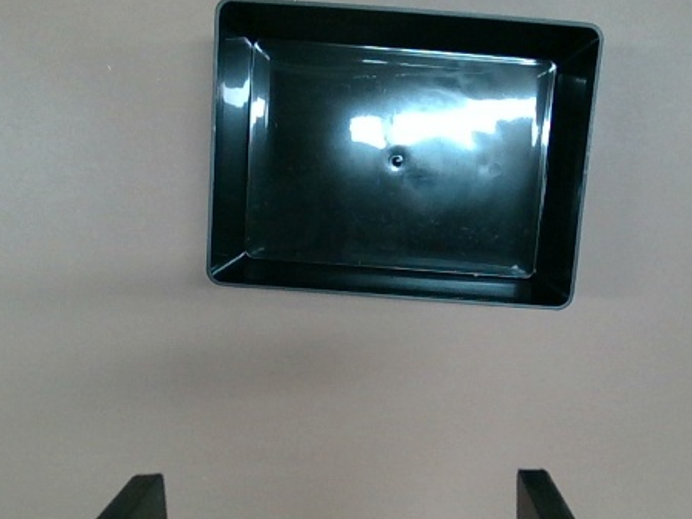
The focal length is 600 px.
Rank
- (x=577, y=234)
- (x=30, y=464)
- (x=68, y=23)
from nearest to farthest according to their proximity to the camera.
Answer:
(x=577, y=234) → (x=68, y=23) → (x=30, y=464)

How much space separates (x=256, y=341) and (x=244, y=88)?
25.6 centimetres

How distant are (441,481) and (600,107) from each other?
0.424 metres

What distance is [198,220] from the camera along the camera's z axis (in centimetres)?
62.1

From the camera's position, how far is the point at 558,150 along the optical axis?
0.568 meters

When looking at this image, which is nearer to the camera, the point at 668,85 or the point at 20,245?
the point at 668,85

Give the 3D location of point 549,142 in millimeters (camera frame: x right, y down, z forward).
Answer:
(203, -117, 584)

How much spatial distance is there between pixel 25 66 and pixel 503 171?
1.602 feet

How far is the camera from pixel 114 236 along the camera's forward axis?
62.9 cm

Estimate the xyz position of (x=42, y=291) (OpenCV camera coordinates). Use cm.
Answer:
(-31.8, 3.4, 64.2)

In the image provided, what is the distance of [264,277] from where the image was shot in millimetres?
558

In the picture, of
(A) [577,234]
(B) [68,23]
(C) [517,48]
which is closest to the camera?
(A) [577,234]

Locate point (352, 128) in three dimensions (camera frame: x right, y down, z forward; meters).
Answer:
(0.007, -0.131, 0.598)

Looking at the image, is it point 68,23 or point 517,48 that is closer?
point 517,48

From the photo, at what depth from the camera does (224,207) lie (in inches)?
21.76

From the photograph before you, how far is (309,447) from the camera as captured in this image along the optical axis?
645mm

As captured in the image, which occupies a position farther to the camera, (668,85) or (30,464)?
(30,464)

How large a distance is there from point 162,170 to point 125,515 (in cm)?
52.7

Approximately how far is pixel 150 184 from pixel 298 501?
0.374 meters

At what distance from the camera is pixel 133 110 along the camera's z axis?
2.002 feet

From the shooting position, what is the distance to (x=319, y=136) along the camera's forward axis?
602mm

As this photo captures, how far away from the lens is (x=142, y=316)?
639mm

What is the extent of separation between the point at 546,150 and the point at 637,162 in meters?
0.092
